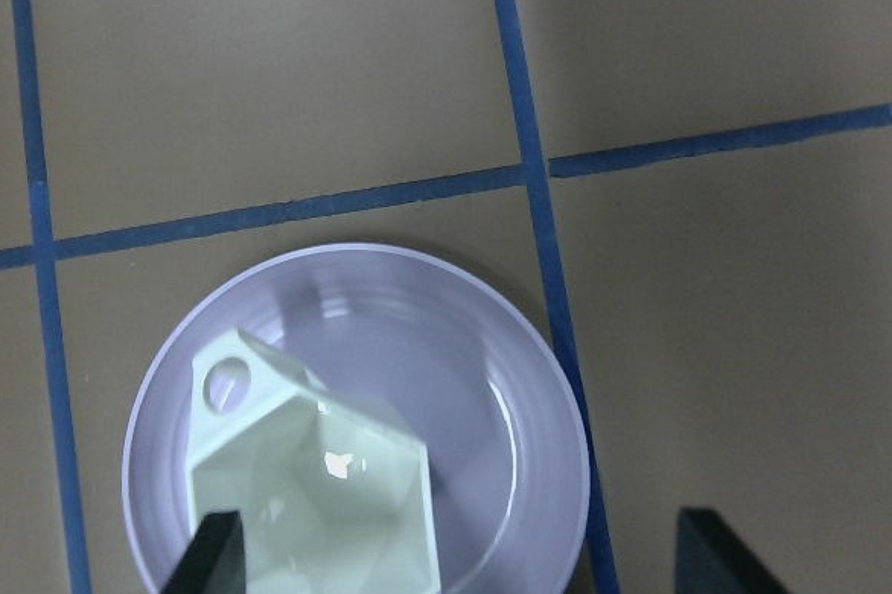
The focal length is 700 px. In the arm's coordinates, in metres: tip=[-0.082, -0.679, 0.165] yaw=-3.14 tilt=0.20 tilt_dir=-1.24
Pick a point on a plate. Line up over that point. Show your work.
Plate: at (393, 325)
Spot straight below the gripper: (459, 419)
Error right in the picture: about -0.030 m
Error up in the picture: about 0.042 m
Picture right, in the arm's axes = (cos(yaw), sin(yaw)) = (cos(-3.14), sin(-3.14)) = (-1.000, -0.002)
Picture up, in the arm's axes = (-sin(yaw), cos(yaw)) = (0.002, -1.000)
Move = error right * picture right + error up * picture up = -0.030 * (-1.000, -0.002) + 0.042 * (0.002, -1.000) = (0.030, -0.042) m
Goal = tip + move = (-0.082, -0.679) + (0.030, -0.042) = (-0.052, -0.721) m
Length of the move = sqrt(0.030^2 + (-0.042)^2) = 0.052 m
Lined up before moving (within 0.02 m)? 0.052 >= 0.02, so no
